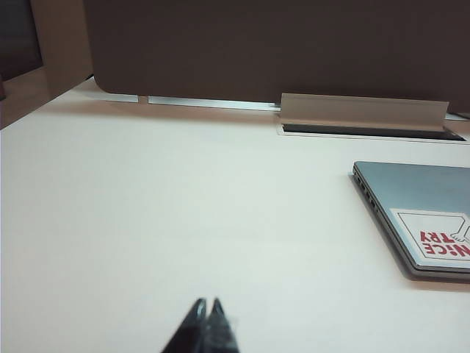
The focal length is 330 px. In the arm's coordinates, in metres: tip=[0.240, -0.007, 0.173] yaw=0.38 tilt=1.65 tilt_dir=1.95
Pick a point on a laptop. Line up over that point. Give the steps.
Laptop: pixel (418, 213)
Where the gripper would land: below the picture
Offset right in the picture ≈ 0.222 m
Offset up in the picture ≈ 0.272 m
Picture right, in the arm's axes = (cos(yaw), sin(yaw)) = (cos(0.38), sin(0.38)) = (0.929, 0.371)
Picture up, in the arm's axes = (-sin(yaw), cos(yaw)) = (-0.371, 0.929)
Move = offset right · picture right + offset up · picture up = 0.222 · (0.929, 0.371) + 0.272 · (-0.371, 0.929) = (0.105, 0.335) m
Target = tip + move = (0.240, -0.007) + (0.105, 0.335) = (0.345, 0.328) m
Length of the move = √(0.105² + 0.335²) = 0.351 m
Lined up before the move (within 0.02 m)? 0.351 ≥ 0.02, so no
